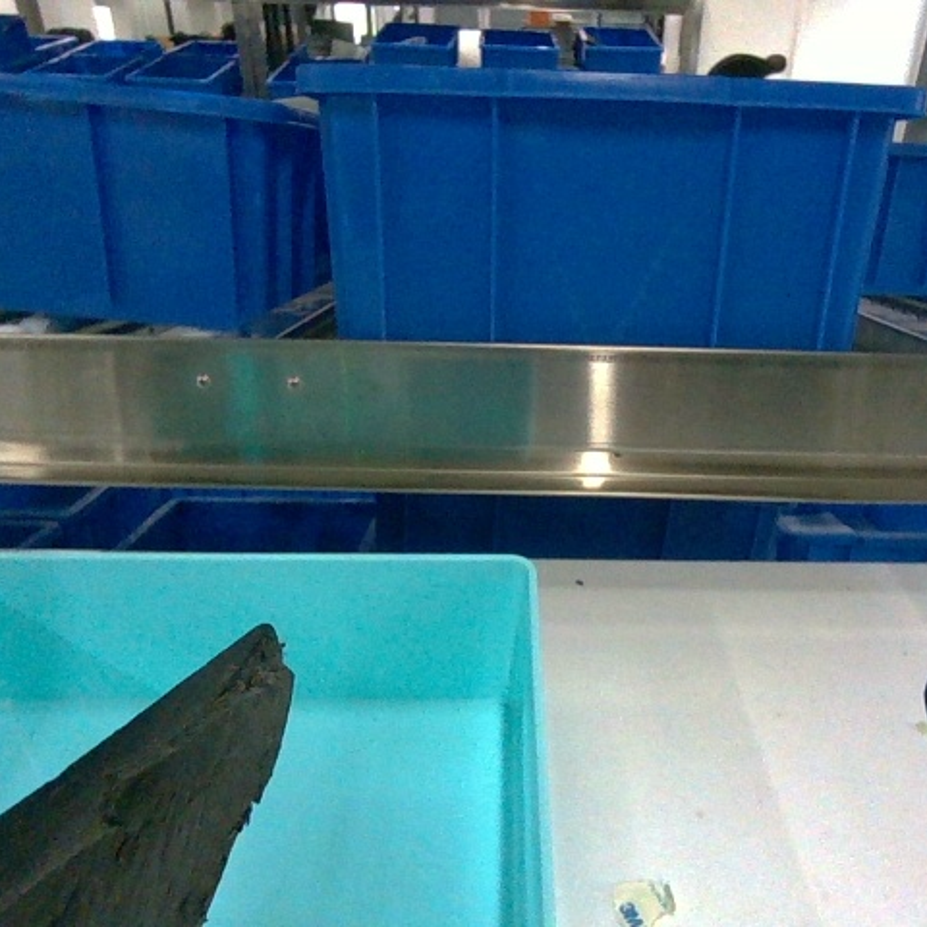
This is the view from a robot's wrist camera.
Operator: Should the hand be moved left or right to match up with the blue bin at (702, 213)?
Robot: Right.
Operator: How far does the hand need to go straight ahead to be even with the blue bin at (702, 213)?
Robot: ~39.7 cm.
